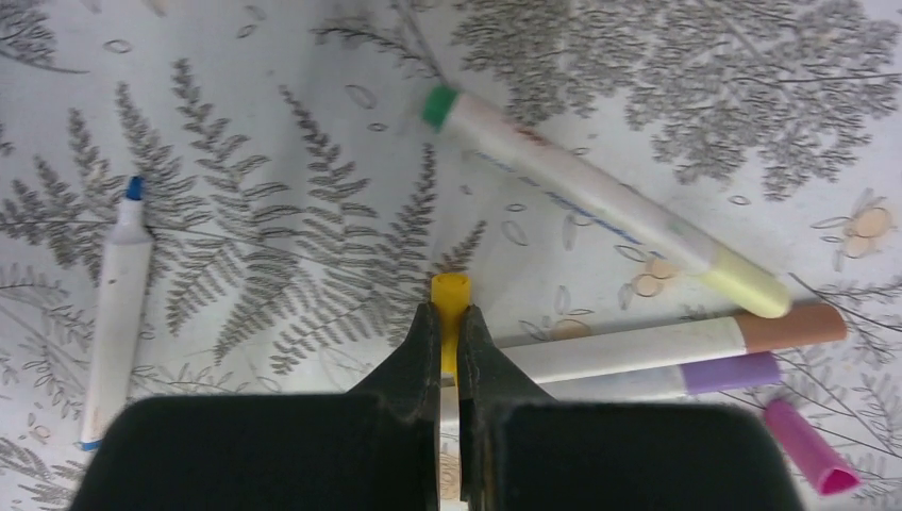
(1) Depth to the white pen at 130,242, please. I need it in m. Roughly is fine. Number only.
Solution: 0.14
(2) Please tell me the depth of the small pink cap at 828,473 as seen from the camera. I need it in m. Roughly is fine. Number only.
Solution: 0.14
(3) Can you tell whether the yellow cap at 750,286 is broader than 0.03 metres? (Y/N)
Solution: N
